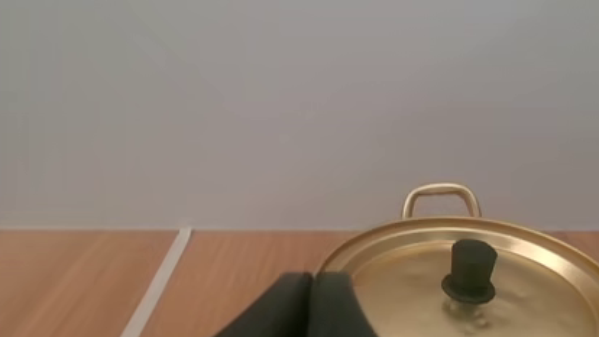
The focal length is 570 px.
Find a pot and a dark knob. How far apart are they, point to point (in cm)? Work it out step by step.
Pot: pixel (495, 314), depth ~ 28.0 cm
Dark knob: pixel (466, 285), depth ~ 28.8 cm
Gap in the image plane ~ 1.8 cm
Depth gap = 28.8 - 28.0 = 0.8 cm
Straight-line distance = sqrt(gap in the image plane**2 + depth gap**2) = sqrt(1.8**2 + 0.8**2) = 2.0 cm
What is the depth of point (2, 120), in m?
0.46
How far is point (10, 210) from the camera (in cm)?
49.2
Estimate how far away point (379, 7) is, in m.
0.43
